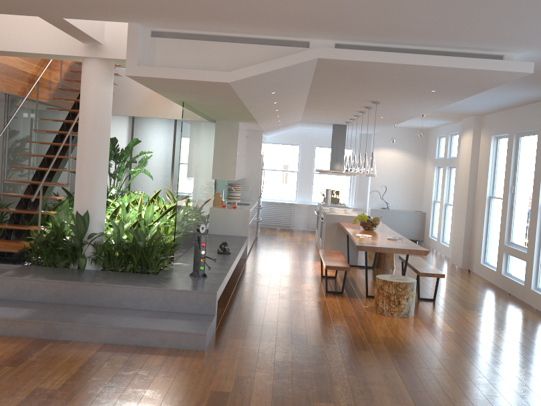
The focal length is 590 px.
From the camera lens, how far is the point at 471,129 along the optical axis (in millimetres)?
10440

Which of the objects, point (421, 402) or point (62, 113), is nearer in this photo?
point (421, 402)

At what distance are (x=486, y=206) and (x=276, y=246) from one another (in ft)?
13.2

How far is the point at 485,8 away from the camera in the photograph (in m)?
3.75

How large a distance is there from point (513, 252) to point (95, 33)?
20.7 ft

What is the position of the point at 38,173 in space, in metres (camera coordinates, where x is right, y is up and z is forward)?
(-2.96, 0.37, 7.61)

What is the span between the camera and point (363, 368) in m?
4.84

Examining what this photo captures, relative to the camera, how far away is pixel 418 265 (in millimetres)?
7999

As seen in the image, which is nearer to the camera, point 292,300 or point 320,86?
point 320,86

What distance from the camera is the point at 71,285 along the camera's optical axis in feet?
18.5

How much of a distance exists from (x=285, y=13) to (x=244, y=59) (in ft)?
2.97

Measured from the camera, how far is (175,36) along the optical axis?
202 inches

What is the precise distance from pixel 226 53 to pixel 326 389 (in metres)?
2.86

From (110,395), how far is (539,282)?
593 cm

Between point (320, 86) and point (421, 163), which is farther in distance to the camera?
point (421, 163)

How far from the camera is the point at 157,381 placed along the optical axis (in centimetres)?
428

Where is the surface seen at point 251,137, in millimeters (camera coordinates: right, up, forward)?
(-395, 1369, 12301)

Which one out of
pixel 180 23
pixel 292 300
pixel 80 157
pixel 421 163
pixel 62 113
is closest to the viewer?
pixel 180 23

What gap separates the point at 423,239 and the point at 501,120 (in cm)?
514

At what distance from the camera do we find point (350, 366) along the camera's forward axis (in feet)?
16.0

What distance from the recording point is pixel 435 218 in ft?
43.8

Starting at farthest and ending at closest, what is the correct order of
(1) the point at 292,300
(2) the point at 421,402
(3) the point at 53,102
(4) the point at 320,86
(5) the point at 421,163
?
(5) the point at 421,163 > (3) the point at 53,102 > (1) the point at 292,300 > (4) the point at 320,86 > (2) the point at 421,402

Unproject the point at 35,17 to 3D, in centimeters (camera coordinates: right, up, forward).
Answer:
(-242, 191, 610)
